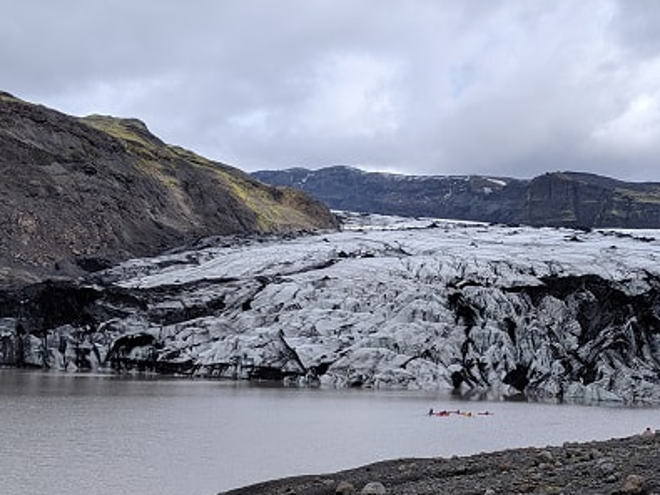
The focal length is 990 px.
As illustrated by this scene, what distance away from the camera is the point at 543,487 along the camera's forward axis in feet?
39.7

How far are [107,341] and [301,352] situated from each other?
528 inches

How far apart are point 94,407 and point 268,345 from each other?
21.6 m

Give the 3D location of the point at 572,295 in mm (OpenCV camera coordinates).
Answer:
(14969, 2952, 59789)

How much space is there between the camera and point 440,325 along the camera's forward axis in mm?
59544

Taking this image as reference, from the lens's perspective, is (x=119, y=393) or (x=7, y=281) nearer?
(x=119, y=393)

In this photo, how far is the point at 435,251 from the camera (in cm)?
7343

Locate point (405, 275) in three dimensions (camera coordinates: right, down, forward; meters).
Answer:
(4.97, 1.82, 65.06)

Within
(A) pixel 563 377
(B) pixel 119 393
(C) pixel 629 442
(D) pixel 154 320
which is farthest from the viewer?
(D) pixel 154 320

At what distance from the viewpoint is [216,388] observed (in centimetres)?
5244

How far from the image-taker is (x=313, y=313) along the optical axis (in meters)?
61.7

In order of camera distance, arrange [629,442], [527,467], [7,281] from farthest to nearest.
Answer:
1. [7,281]
2. [629,442]
3. [527,467]

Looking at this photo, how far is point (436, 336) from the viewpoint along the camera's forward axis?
58.7m

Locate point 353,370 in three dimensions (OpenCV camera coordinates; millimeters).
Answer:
(1386, 7078, 57169)

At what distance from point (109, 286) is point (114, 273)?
43.7 ft

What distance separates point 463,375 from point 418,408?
48.1ft

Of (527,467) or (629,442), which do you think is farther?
(629,442)

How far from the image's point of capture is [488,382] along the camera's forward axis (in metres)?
56.9

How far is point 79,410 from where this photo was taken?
1499 inches

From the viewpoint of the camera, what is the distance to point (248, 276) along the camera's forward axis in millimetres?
68850

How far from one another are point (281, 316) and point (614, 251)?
2426cm

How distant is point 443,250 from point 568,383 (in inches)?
864

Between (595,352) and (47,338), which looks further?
(47,338)
